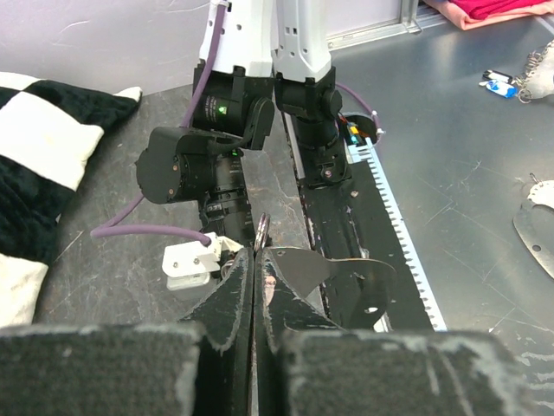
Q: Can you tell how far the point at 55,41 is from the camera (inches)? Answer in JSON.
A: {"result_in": 29.1}
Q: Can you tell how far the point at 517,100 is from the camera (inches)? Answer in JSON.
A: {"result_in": 24.4}
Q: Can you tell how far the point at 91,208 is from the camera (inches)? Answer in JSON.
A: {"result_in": 25.2}
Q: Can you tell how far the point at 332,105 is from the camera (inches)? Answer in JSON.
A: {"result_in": 20.5}
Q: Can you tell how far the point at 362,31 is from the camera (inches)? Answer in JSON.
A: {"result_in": 31.7}
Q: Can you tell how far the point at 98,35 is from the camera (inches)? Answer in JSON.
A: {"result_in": 29.3}
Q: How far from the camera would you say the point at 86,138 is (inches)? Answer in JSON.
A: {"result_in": 25.2}
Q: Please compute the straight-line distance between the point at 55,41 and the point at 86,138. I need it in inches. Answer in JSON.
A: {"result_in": 10.5}
